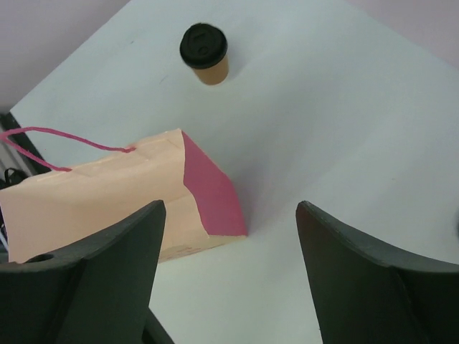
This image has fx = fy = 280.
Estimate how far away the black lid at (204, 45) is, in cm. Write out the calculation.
Actual span ≈ 8.4 cm
Edge pixels: (180, 45), (226, 45)
Apparent span = 226 - 180 = 46 px
Distance from the camera = focal length * actual span / apparent span = 280 * 8.4 / 46 = 51.1 cm
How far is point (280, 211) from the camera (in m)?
0.50
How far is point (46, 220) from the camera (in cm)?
29.9
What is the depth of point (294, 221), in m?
0.49
